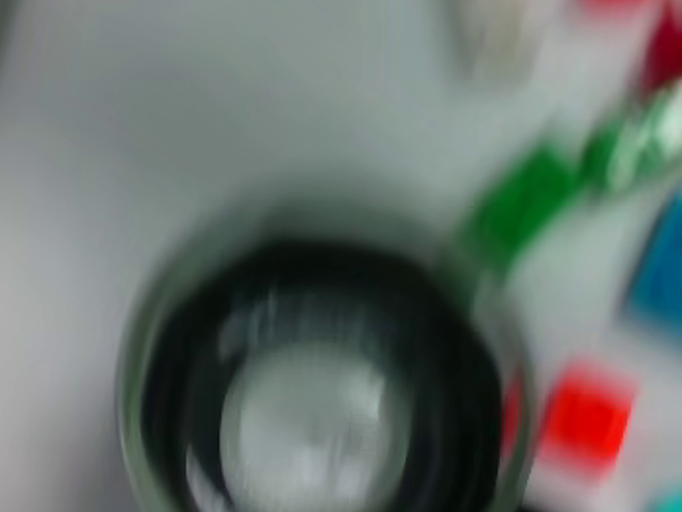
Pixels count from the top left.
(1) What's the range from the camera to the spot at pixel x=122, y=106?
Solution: 27.4 cm.
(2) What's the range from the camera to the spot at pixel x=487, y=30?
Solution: 27.5 cm.
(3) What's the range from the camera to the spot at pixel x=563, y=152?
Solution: 27.9 cm.
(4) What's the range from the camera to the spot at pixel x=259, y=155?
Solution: 27.3 cm.
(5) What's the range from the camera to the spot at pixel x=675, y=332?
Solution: 26.3 cm.
